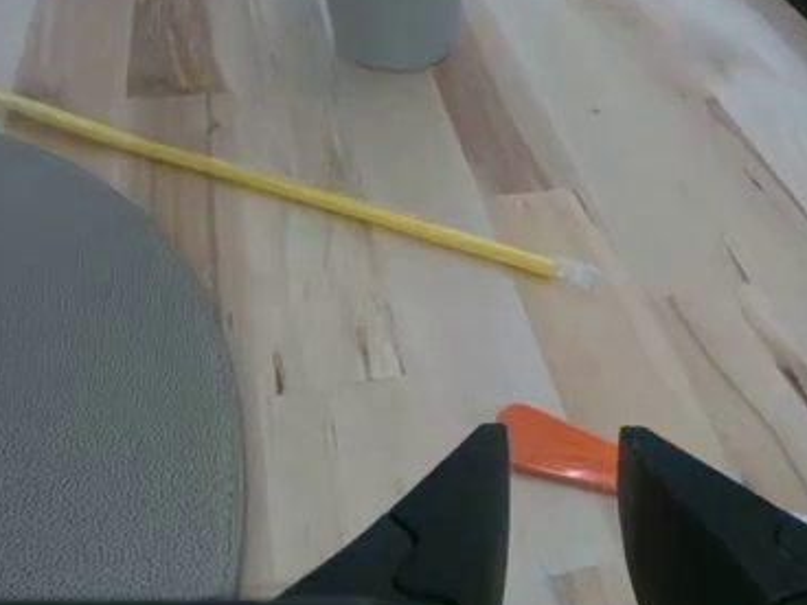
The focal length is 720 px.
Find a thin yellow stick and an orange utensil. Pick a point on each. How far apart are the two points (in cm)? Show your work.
Thin yellow stick: pixel (44, 112), depth ≈ 27.5 cm
Orange utensil: pixel (562, 452), depth ≈ 20.4 cm
Difference in the image plane ≈ 22.9 cm
Depth difference = 27.5 − 20.4 = 7.1 cm
Distance = √(difference in the image plane² + depth difference²) = √(22.9² + 7.1²) = 24.0 cm
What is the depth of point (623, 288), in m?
0.250
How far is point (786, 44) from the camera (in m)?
0.378
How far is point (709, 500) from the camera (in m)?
0.079
